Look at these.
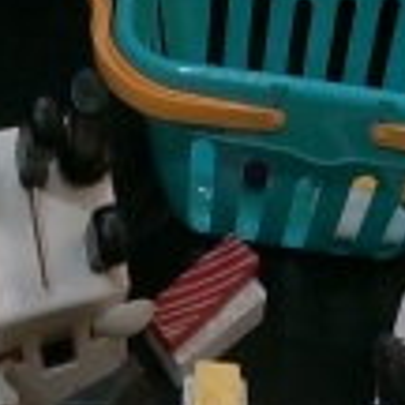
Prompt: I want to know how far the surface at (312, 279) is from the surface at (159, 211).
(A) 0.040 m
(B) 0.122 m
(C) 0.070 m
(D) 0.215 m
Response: (B) 0.122 m

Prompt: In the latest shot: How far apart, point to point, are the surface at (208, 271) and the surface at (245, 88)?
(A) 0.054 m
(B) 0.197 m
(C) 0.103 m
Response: (C) 0.103 m

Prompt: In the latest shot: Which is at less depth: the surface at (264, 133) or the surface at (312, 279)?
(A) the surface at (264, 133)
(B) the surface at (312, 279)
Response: (A) the surface at (264, 133)

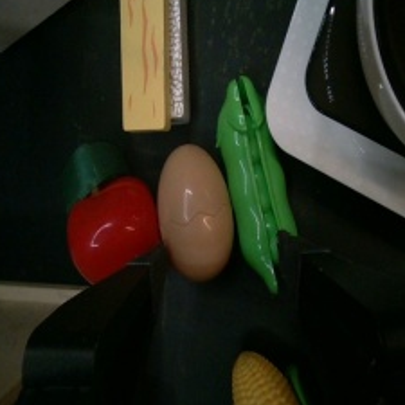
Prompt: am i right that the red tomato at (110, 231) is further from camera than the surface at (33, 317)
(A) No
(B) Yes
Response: (A) No

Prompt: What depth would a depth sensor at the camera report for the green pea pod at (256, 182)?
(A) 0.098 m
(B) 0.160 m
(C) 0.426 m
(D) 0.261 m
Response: (B) 0.160 m

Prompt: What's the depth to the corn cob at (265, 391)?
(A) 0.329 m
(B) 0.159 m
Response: (B) 0.159 m

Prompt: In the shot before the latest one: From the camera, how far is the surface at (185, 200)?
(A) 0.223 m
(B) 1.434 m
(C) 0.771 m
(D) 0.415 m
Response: (D) 0.415 m

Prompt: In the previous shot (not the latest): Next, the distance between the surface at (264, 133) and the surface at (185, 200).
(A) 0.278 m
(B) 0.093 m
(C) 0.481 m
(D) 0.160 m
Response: (B) 0.093 m

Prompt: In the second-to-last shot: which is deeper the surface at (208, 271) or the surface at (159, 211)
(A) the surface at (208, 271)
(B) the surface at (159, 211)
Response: (B) the surface at (159, 211)

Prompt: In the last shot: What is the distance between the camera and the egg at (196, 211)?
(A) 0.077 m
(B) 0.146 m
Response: (B) 0.146 m

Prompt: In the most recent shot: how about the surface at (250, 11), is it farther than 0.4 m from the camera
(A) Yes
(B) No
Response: (B) No

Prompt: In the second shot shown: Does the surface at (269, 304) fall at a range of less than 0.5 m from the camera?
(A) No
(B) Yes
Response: (B) Yes

